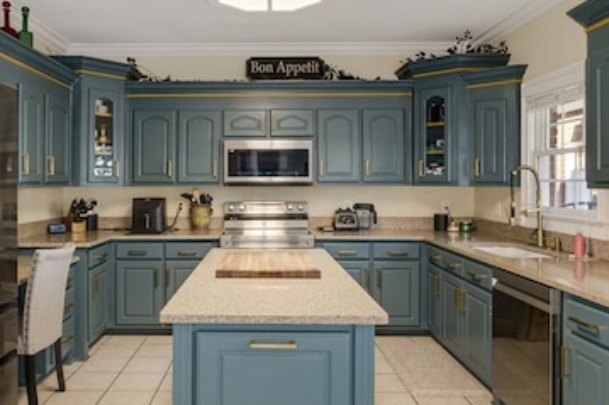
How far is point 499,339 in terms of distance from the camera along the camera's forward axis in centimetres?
308

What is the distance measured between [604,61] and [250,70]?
9.80ft

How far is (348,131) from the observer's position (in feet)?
15.5

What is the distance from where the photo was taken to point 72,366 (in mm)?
3692

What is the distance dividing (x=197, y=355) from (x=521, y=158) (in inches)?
126

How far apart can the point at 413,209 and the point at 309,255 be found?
229cm

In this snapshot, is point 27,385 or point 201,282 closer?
point 201,282

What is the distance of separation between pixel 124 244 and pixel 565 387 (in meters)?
3.38

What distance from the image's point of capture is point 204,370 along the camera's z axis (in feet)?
5.85

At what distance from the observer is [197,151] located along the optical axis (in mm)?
4645

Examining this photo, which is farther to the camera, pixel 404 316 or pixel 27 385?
pixel 404 316

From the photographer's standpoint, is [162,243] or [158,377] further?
[162,243]

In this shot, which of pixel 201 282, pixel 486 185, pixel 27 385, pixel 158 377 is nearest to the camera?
pixel 201 282

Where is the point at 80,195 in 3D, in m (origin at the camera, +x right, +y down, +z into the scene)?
(-2.24, -0.07, 4.87)

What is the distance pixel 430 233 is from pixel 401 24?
193 centimetres

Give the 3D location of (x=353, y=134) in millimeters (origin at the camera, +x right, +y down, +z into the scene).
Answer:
(446, -644, 4726)

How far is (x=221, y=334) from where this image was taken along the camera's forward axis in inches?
70.7

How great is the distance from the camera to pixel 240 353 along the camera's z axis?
180 cm

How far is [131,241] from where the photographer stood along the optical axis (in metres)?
4.33

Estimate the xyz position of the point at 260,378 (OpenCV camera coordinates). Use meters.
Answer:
(-0.16, 0.62, 1.80)

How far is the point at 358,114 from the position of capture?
4708 mm

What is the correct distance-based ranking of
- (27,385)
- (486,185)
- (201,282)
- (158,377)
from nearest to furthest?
1. (201,282)
2. (27,385)
3. (158,377)
4. (486,185)

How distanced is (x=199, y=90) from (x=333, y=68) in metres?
1.34
